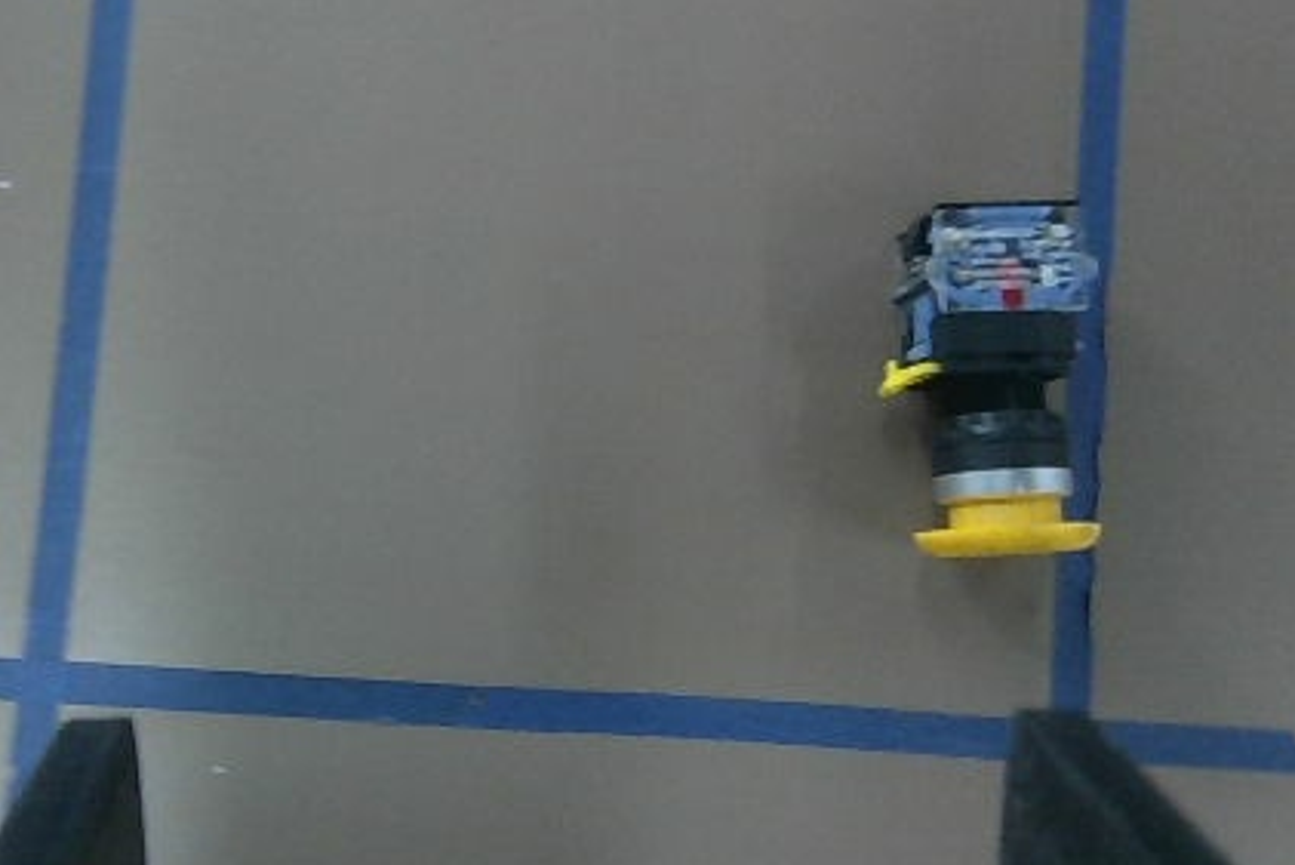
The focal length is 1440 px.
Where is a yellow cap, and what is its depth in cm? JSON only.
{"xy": [982, 524], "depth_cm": 31.4}
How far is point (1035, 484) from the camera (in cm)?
31.3
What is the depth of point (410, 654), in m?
0.338
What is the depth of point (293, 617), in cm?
33.8
